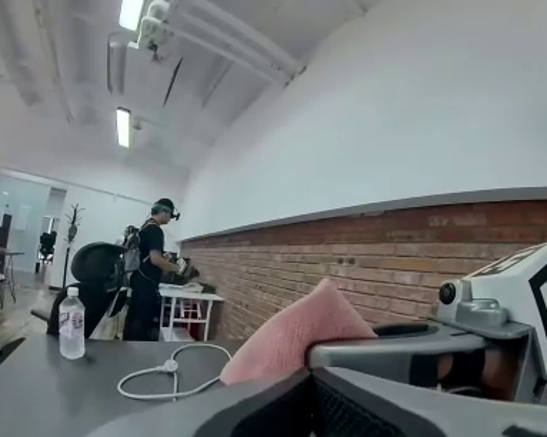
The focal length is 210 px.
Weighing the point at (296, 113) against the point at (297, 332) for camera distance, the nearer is the point at (297, 332).
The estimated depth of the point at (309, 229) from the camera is 4.4 feet.
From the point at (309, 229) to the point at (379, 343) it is 4.1 feet.
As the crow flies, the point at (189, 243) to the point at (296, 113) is 10.9 feet.
